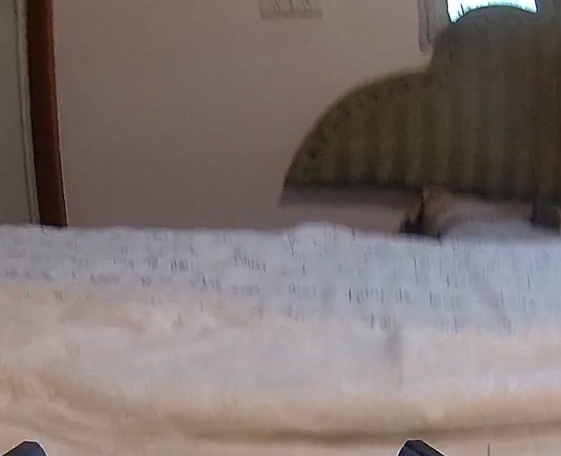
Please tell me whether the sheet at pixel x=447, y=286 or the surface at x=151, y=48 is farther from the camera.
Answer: The surface at x=151, y=48.
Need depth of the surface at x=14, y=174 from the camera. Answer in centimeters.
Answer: Around 152.7 centimeters.
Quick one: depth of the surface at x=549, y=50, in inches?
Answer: Around 53.0 inches.
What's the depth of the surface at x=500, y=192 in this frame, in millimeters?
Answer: Around 1447 millimeters.
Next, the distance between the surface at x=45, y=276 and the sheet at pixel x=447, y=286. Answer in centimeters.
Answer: Around 46.8 centimeters.
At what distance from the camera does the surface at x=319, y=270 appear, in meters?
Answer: Around 0.623 meters.
